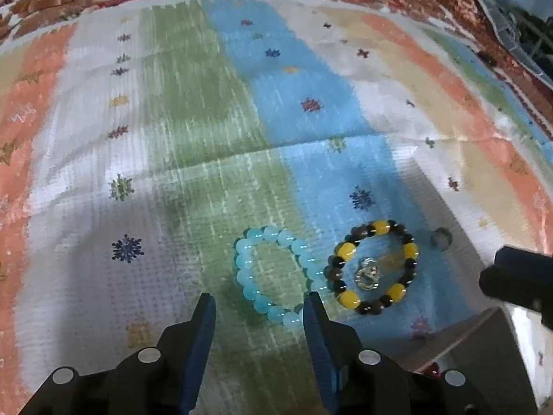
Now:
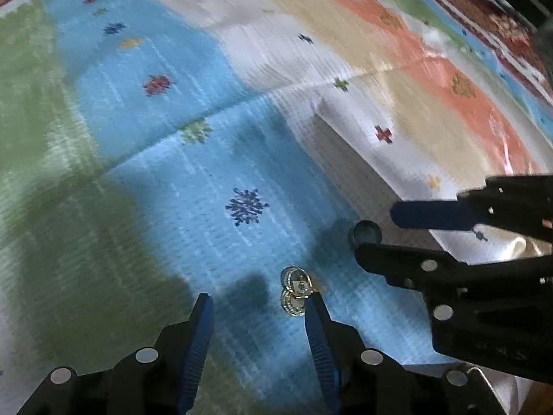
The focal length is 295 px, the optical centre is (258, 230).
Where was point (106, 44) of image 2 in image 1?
[269, 63]
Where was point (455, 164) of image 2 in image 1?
[500, 217]
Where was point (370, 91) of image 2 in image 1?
[449, 152]
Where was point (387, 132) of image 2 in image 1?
[455, 183]
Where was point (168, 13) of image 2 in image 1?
[314, 55]
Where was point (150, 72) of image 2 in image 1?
[306, 95]
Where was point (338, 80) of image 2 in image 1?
[428, 139]
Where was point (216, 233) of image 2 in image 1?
[341, 208]
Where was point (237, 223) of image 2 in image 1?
[355, 207]
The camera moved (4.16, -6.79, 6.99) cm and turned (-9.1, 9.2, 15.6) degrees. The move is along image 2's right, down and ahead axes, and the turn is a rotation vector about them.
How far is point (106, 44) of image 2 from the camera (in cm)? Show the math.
In image 1: (269, 63)
Lens distortion: too large to triangulate
Depth ≈ 19.9 cm
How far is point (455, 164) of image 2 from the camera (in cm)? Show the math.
In image 1: (500, 217)
Lens distortion: too large to triangulate
Depth ≈ 21.8 cm
